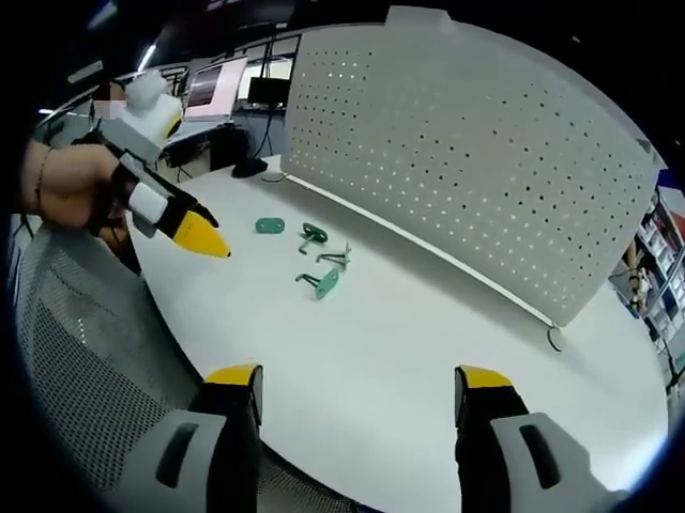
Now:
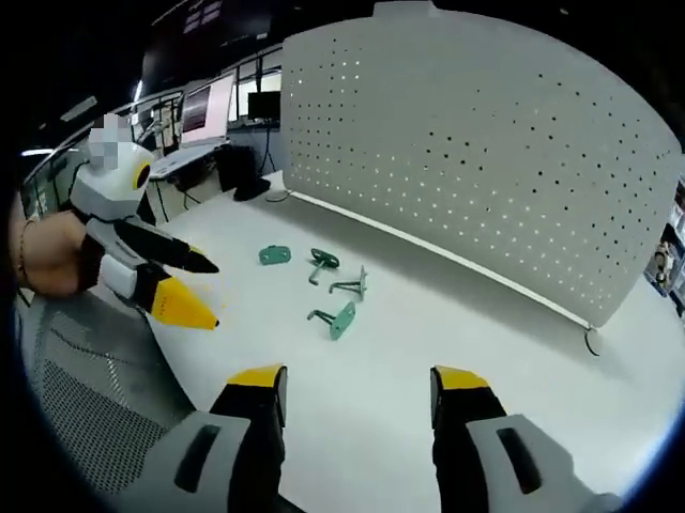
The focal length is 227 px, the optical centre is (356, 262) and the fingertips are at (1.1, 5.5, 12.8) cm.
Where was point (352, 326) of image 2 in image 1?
[335, 290]
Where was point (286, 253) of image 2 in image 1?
[280, 225]
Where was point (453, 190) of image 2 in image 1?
[436, 188]
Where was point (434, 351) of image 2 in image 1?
[411, 328]
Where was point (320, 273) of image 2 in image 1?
[309, 245]
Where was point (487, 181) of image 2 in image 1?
[466, 183]
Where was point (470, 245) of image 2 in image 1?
[446, 237]
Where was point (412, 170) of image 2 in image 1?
[401, 167]
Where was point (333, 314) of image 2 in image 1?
[318, 278]
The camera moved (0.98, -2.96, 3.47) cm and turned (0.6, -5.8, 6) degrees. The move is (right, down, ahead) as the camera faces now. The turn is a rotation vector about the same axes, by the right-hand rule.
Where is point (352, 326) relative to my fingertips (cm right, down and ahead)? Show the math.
In image 1: (335, 290)
Lens distortion: small
With the camera's turn undone = (335, 290) rotated by (-0.6, 5.8, -6) degrees = (361, 293)
Shift in y = 293 - 326 = -33 px
Pixels from centre = 293 - 262 = 31 px
Depth = (focal length * move down - pixels from centre * move ahead) / shift = (227 * (-2.96) - 31 * 3.47) / (-33) = (-671.92 - 107.57) / (-33) = -779.49 / (-33) = 23.6 cm
Right of the camera: about -0.4 cm
Down from the camera: about 6.9 cm
Offset = (right, down, depth) - fingertips = (-0.4, 6.9, 23.6) - (1.1, 5.5, 12.8) = (-1.5, 1.4, 10.8) cm
Between the fingers? no
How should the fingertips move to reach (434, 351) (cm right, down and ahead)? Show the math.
In image 1: (411, 328)
Lens distortion: too large to triangulate
Depth: about 21.3 cm
Right of the camera: about 8.1 cm
Down from the camera: about 9.3 cm
Offset = (right, down, depth) - fingertips = (8.1, 9.3, 21.3) - (1.1, 5.5, 12.8) = (7.0, 3.8, 8.5) cm
Between the fingers? no
